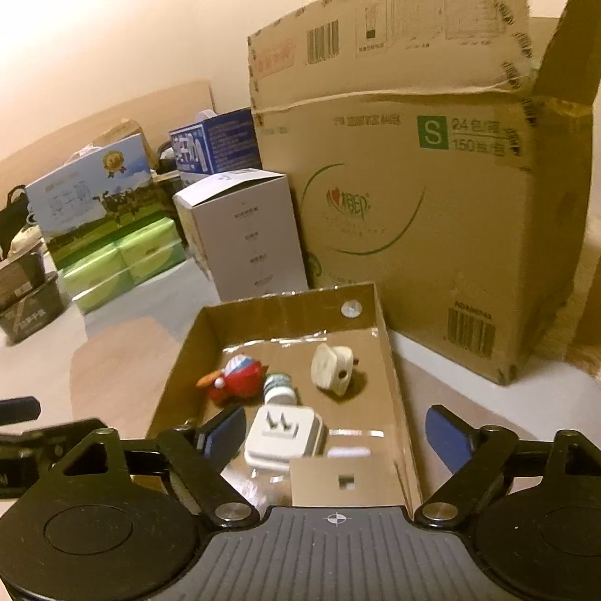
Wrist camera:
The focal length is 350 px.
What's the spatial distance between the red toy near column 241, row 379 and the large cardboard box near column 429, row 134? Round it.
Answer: about 28 centimeters
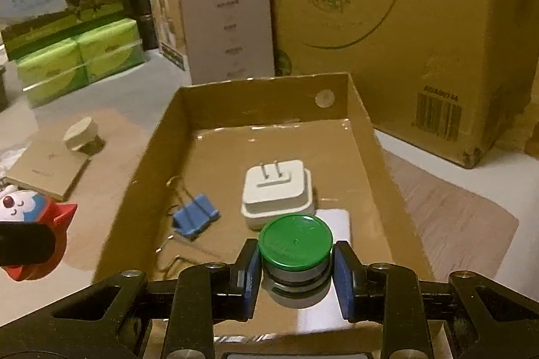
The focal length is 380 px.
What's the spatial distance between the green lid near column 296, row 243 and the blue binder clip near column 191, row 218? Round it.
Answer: about 22 centimeters
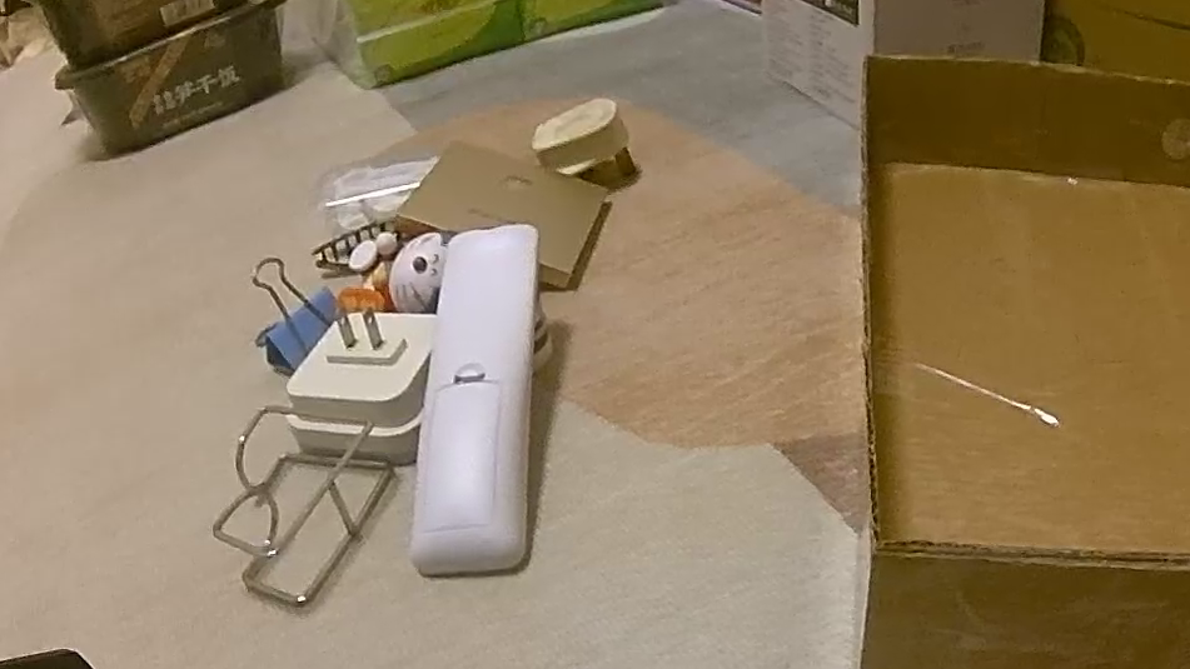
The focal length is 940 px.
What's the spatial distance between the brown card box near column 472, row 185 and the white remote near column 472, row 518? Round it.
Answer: about 21 centimeters
